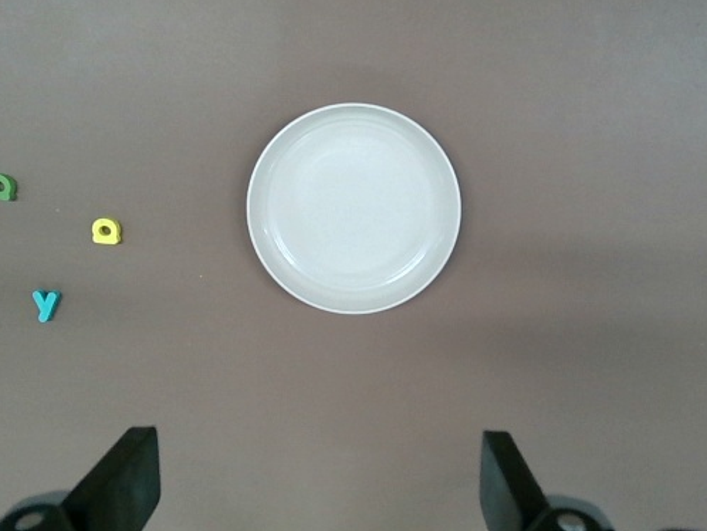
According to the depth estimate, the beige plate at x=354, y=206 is 0.526m from the camera.
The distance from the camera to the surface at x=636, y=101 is 0.499m.
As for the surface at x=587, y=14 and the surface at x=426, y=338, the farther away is the surface at x=426, y=338.
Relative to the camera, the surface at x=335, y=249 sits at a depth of 0.539m.
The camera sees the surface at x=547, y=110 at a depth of 0.503m.
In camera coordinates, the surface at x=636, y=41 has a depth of 0.485m.
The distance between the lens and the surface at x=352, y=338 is 0.565m.
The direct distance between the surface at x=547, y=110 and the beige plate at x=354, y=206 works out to 0.202m.
